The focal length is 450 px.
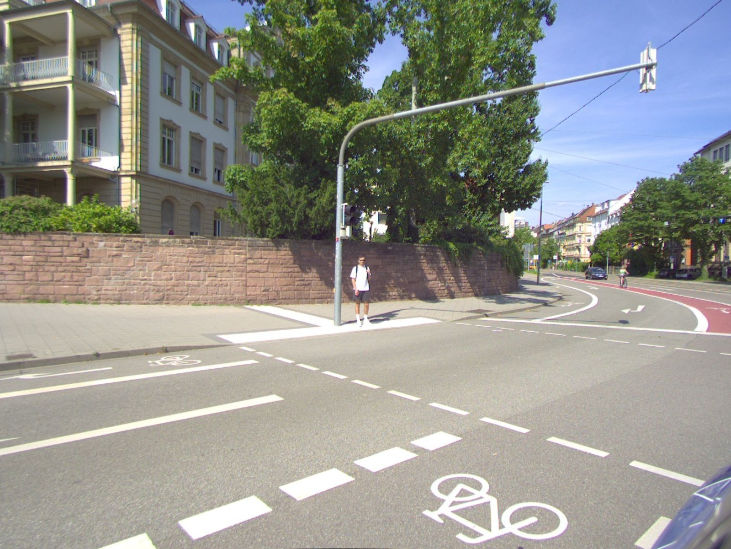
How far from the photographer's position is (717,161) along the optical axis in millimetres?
58777

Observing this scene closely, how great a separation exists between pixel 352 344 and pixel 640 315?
38.8 ft

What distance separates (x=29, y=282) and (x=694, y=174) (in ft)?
239

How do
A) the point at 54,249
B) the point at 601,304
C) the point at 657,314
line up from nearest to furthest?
1. the point at 54,249
2. the point at 657,314
3. the point at 601,304

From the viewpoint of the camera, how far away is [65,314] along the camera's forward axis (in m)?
11.7

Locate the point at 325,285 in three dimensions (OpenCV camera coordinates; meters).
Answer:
(-1.53, 0.39, 17.13)

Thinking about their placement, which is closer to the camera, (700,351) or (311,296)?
(700,351)

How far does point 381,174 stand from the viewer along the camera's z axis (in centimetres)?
1636

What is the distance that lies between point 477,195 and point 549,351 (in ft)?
88.3

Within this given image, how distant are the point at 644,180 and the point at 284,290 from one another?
77.7m

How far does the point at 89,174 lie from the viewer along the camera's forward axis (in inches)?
1025

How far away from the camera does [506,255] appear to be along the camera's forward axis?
25.6 metres

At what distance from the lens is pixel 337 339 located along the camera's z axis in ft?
33.1

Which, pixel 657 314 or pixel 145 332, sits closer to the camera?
pixel 145 332

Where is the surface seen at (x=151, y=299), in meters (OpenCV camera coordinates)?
(-7.12, 0.81, 14.78)

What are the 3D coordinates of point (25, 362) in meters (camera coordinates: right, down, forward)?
(-5.26, 1.31, 6.79)

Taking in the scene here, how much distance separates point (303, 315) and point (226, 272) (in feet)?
12.3

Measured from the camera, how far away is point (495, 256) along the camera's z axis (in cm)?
2455

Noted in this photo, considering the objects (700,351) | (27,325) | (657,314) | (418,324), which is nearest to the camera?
(700,351)

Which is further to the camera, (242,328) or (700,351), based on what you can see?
(242,328)

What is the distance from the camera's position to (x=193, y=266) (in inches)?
597

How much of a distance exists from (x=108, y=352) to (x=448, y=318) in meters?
9.77

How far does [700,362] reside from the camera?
789 cm
